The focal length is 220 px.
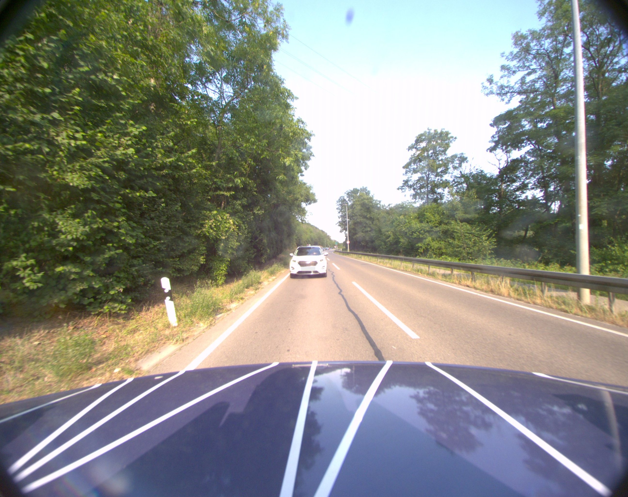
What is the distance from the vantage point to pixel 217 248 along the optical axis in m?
7.91

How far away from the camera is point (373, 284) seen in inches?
384

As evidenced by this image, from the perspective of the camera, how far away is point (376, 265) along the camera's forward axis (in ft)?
62.5

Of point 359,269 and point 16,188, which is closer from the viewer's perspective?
point 16,188

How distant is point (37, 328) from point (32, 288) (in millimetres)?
727

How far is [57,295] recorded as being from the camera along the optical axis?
3.64 m

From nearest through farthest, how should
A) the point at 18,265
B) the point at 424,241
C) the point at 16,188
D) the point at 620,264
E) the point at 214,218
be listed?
the point at 16,188, the point at 18,265, the point at 214,218, the point at 620,264, the point at 424,241

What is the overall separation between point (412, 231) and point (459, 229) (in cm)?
486

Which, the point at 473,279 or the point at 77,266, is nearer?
the point at 77,266

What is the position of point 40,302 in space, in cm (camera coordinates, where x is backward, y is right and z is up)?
(-356, -443, -83)

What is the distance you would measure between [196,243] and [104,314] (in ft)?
10.2

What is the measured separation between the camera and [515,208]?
75.6ft

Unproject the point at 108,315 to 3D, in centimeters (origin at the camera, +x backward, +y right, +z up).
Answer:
(-439, -411, -128)

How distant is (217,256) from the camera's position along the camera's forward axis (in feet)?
26.8

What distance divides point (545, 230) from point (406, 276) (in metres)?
21.8

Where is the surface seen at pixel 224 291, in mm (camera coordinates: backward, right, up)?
(-8461, -3493, -1555)

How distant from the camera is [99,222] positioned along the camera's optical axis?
4111 mm

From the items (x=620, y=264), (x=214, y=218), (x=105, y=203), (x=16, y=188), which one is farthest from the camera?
(x=620, y=264)

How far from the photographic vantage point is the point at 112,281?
14.5 ft

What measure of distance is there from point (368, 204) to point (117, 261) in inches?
1815

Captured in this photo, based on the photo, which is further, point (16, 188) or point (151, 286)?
point (151, 286)

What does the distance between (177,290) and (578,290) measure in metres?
10.5

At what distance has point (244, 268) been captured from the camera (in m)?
11.4
